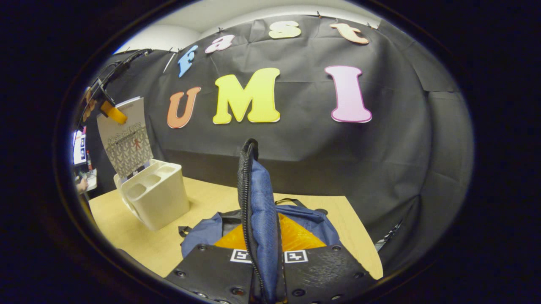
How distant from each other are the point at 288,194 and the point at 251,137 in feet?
1.140

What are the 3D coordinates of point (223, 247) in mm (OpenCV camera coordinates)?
(-32, 70, 66)

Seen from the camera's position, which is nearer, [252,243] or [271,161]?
[252,243]

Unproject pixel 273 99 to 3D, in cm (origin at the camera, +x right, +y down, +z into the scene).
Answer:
(0.9, -27.9, 54.6)

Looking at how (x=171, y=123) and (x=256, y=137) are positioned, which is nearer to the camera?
(x=256, y=137)

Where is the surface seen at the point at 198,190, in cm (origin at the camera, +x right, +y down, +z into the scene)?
(-37.2, 19.9, 59.5)

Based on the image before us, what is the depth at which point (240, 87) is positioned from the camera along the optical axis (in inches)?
22.75

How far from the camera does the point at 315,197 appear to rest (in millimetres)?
579

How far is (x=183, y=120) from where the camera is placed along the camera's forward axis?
0.682 m

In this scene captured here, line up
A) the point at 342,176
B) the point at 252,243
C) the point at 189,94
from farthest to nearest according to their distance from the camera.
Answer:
the point at 189,94 > the point at 342,176 > the point at 252,243

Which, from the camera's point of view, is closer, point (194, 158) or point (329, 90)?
point (329, 90)

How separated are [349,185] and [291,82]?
23.03 inches

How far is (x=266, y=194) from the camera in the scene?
4.11 inches

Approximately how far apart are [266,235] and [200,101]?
2.680ft

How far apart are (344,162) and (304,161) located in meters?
0.174

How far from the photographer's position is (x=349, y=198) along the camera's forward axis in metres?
0.542

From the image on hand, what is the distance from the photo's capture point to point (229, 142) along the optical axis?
2.059ft

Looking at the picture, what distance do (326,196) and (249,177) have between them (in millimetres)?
585

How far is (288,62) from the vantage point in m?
0.502

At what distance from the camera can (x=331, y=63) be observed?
0.437 metres

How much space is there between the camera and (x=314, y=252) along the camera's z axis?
0.197 ft

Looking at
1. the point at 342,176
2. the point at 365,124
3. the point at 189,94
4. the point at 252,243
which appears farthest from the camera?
the point at 189,94

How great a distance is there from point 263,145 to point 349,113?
0.389 metres
